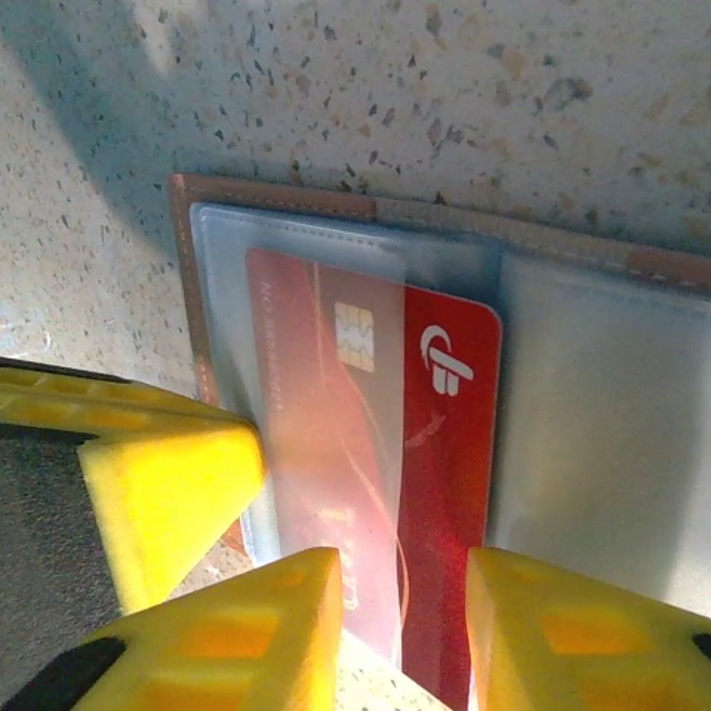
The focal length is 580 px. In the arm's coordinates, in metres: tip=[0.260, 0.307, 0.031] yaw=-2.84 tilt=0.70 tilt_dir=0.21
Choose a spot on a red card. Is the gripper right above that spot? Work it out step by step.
Red card: pixel (445, 445)
Where the gripper would land: (441, 542)
Offset right in the image ≈ 0.000 m
Offset up in the image ≈ 0.019 m
Image right, in the arm's axes = (cos(yaw), sin(yaw)) = (cos(-2.84), sin(-2.84)) = (-0.955, -0.297)
Image up, in the arm's axes = (-sin(yaw), cos(yaw)) = (0.297, -0.955)
Move = offset right × image right + offset up × image up = 0.000 × (-0.955, -0.297) + 0.019 × (0.297, -0.955) = (0.006, -0.018) m
New position = tip + move = (0.260, 0.307) + (0.006, -0.018) = (0.266, 0.289) m
Length of the move = √(0.006² + (-0.018)²) = 0.019 m
Lined up (within 0.02 m)? 0.019 < 0.02, so yes
